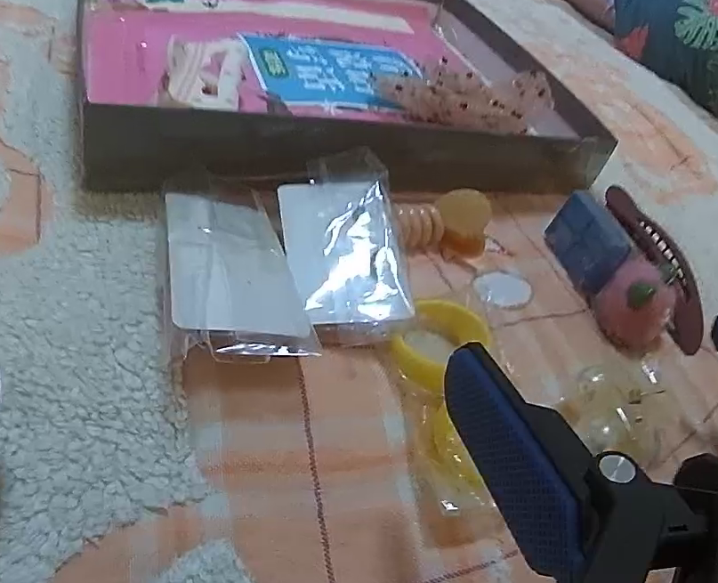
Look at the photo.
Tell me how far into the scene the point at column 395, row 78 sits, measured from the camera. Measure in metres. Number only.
0.29
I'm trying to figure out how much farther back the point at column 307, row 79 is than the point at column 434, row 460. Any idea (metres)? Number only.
0.13
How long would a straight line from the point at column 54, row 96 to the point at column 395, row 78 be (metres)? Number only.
0.18
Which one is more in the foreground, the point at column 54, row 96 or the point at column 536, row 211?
point at column 54, row 96
